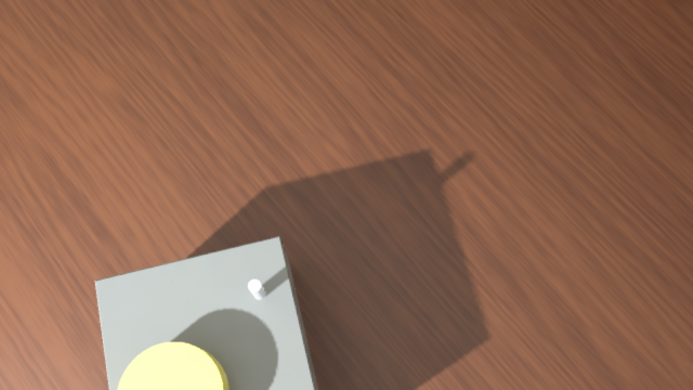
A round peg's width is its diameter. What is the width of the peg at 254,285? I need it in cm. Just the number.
0.4
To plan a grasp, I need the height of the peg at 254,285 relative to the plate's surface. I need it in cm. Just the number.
1.7
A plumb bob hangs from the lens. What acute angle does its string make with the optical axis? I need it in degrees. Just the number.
18
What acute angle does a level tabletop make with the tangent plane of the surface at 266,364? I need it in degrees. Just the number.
0
